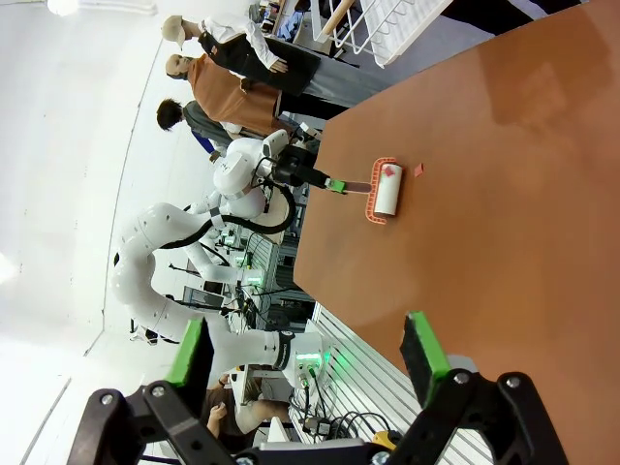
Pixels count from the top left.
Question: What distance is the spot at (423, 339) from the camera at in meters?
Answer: 0.12 m

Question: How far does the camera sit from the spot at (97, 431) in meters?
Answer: 0.08 m

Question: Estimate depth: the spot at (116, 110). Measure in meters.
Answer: 3.08 m

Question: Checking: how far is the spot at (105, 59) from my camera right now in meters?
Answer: 2.94 m

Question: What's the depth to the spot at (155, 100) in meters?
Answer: 3.19 m

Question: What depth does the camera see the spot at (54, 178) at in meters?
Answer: 2.98 m

